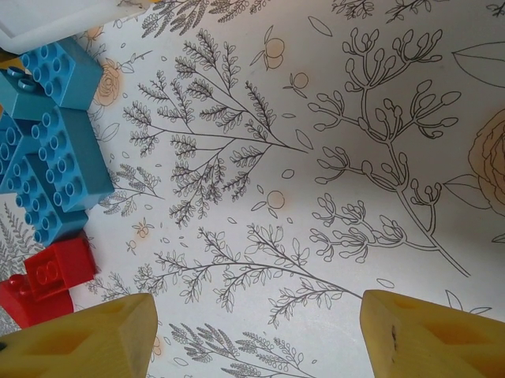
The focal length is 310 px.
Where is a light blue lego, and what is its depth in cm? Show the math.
Location: (77, 173)
Endpoints: (53, 109), (88, 207)
Span in the image = sqrt((88 - 53)^2 + (207 - 109)^2) = 104 px
Actual span ≈ 6.7 cm
Distance from the camera = focal length * actual span / span in the image = 310 * 6.7 / 104 = 20.0 cm
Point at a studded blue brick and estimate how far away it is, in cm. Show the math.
Location: (69, 75)
Endpoints: (45, 91), (84, 52)
Span in the image = sqrt((84 - 45)^2 + (91 - 52)^2) = 55 px
Actual span ≈ 3.5 cm
Distance from the camera = focal length * actual span / span in the image = 310 * 3.5 / 55 = 19.7 cm
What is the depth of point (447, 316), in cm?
7.2
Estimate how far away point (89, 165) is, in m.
0.195
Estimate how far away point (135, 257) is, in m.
0.200
